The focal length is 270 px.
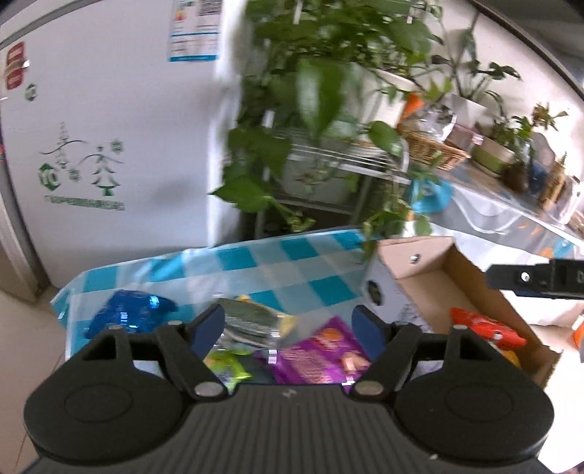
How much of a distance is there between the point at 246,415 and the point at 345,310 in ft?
1.072

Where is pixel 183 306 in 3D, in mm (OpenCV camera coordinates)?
(-134, 78, 322)

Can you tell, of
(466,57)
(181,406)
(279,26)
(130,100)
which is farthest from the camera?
(466,57)

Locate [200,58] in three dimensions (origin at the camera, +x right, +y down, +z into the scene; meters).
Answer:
(-0.105, -0.221, 0.253)

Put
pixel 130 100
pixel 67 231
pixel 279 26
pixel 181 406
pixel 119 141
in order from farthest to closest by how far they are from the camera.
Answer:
1. pixel 67 231
2. pixel 279 26
3. pixel 119 141
4. pixel 130 100
5. pixel 181 406

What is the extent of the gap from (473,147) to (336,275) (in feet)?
2.002

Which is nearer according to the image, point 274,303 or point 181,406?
point 181,406

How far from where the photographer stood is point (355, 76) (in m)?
0.286

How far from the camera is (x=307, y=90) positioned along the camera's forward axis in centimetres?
24.7

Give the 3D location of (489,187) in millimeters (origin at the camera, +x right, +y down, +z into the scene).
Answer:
(504, -146, 541)

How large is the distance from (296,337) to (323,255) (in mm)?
185

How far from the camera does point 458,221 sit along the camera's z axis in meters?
0.512

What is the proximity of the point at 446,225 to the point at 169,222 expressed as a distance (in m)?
0.545

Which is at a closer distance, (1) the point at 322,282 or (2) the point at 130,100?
(2) the point at 130,100

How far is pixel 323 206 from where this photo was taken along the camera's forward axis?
27.13 inches

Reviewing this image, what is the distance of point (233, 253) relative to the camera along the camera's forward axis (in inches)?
17.01

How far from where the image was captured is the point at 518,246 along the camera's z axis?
530 millimetres

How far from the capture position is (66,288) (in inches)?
12.96

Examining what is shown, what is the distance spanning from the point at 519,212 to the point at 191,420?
72.4 cm

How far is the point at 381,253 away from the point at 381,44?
272mm

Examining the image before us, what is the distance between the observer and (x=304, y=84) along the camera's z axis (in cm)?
24.3

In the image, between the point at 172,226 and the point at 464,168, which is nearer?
the point at 172,226

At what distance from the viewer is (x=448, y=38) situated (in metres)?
0.510
